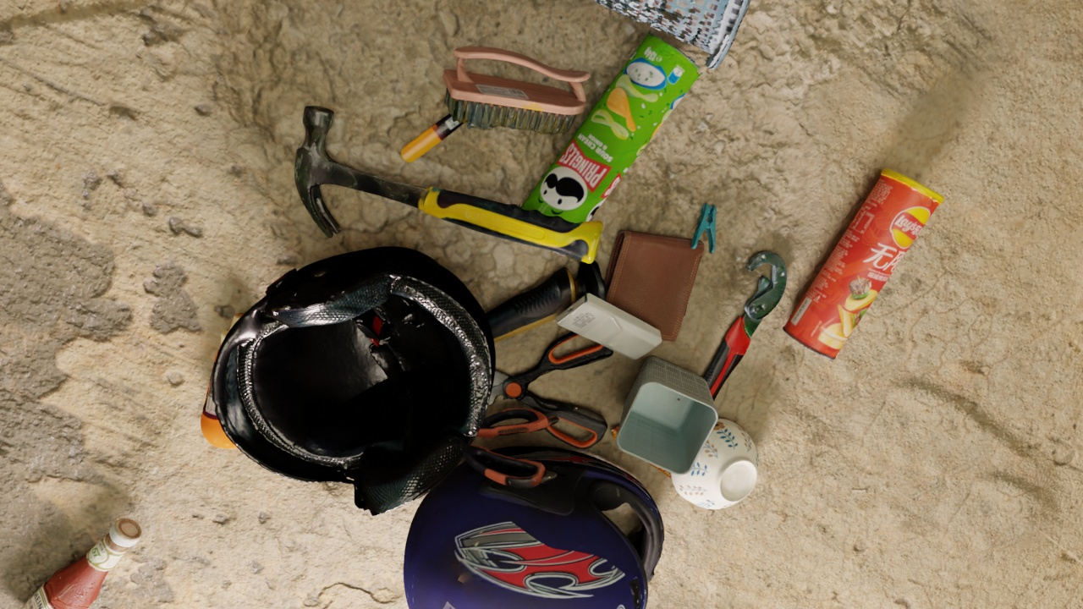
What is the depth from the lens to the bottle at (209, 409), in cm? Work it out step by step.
Edge pixels: (236, 314), (229, 448)
Physical span across the view ≈ 14.9 cm
Apparent span = √((236 - 229)² + (448 - 314)²) = 134 px
Focal length ≈ 780 px
Distance from the camera = focal length × physical span / apparent span = 780 × 14.9 / 134 = 86.7 cm
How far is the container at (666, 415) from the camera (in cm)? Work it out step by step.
Edge pixels: (687, 370), (647, 462)
Physical span across the view ≈ 11.6 cm
Apparent span = √((687 - 647)² + (462 - 370)²) = 100 px
Distance from the camera = focal length × physical span / apparent span = 780 × 11.6 / 100 = 90.5 cm
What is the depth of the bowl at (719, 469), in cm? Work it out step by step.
Edge pixels: (747, 433), (687, 501)
Physical span across the view ≈ 11.1 cm
Apparent span = √((747 - 687)² + (501 - 433)²) = 91 px
Distance from the camera = focal length × physical span / apparent span = 780 × 11.1 / 91 = 95.1 cm
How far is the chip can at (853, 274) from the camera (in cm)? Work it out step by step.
Edge pixels: (915, 181), (808, 348)
Physical span across the view ≈ 22.4 cm
Apparent span = √((915 - 808)² + (348 - 181)²) = 198 px
Distance from the camera = focal length × physical span / apparent span = 780 × 22.4 / 198 = 88.2 cm
